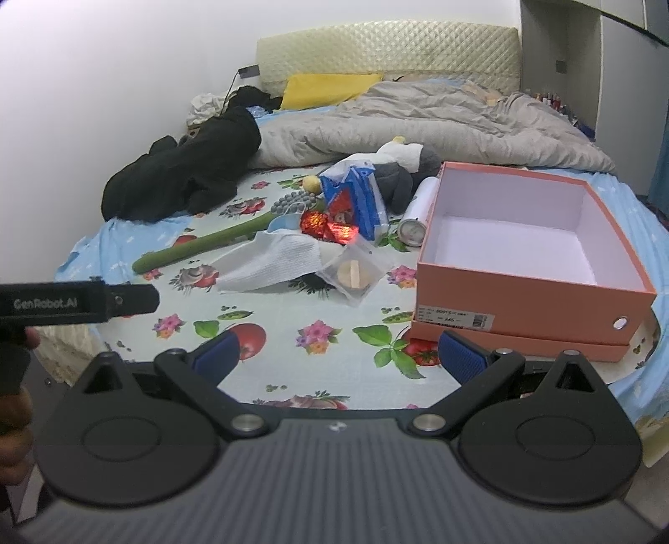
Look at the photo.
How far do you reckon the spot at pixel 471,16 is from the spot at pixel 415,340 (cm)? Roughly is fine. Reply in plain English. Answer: The actual distance between the spot at pixel 471,16 and the spot at pixel 415,340 is close to 220cm.
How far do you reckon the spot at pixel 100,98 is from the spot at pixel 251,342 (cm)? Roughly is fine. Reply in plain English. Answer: The actual distance between the spot at pixel 100,98 and the spot at pixel 251,342 is close to 162cm.
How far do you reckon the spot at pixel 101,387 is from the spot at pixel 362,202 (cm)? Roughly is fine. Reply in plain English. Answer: The actual distance between the spot at pixel 101,387 and the spot at pixel 362,202 is close to 49cm.
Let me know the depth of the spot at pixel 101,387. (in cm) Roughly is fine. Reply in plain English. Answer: Looking through the camera, the spot at pixel 101,387 is about 6cm away.
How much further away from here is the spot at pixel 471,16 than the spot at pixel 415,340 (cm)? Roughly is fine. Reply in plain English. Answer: Along the optical axis, the spot at pixel 471,16 is offset behind the spot at pixel 415,340 by 109cm.
